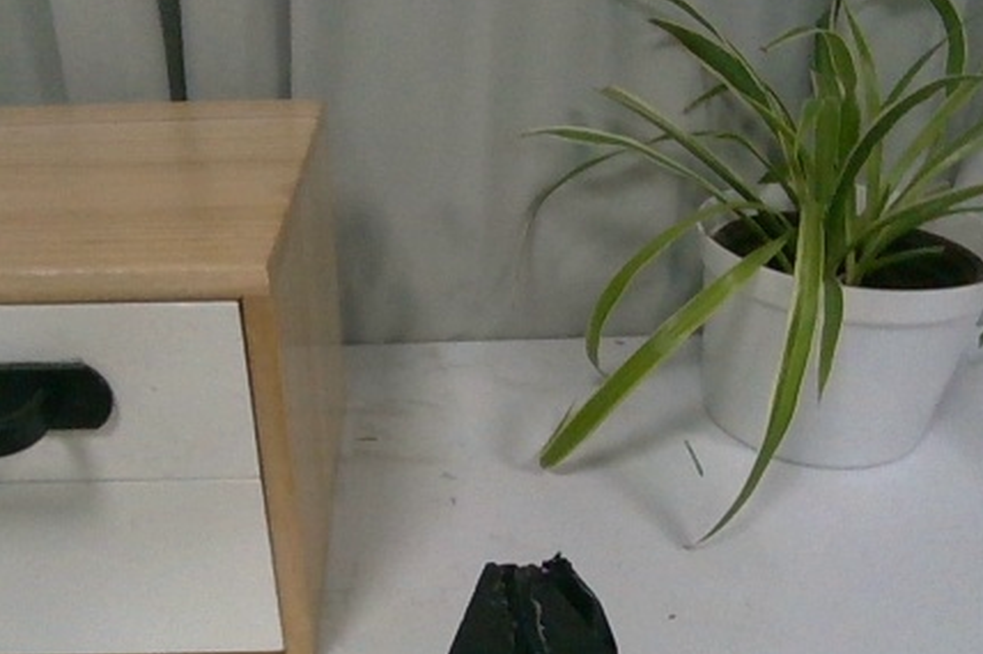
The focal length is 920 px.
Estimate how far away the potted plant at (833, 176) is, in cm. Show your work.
Actual size ≈ 28.8 cm
Edge pixels: (833, 1), (833, 464)
Size in the image = 464 − 1 = 463 px
Distance = focal length × actual size / size in the image = 920 × 28.8 / 463 = 57.2 cm
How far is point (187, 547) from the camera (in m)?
0.38
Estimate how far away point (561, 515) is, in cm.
53.3
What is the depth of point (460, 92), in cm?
60.5
